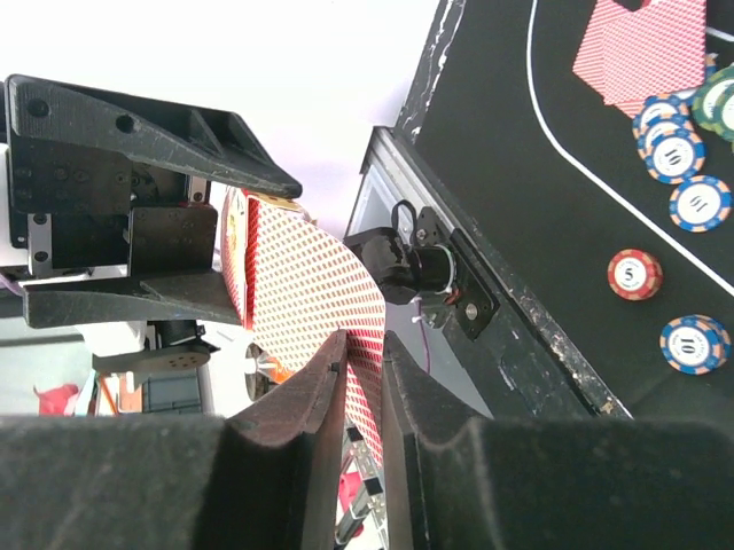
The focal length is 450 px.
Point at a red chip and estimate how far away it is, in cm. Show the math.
Location: (633, 272)
Edge pixels: (635, 249), (635, 300)
Apparent span = 300 - 249 = 51 px
Physical span: about 4.1 cm
Distance from the camera = focal length * physical span / apparent span = 450 * 4.1 / 51 = 36.2 cm
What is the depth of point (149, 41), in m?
0.569
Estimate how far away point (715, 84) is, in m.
0.299
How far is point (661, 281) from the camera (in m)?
0.347
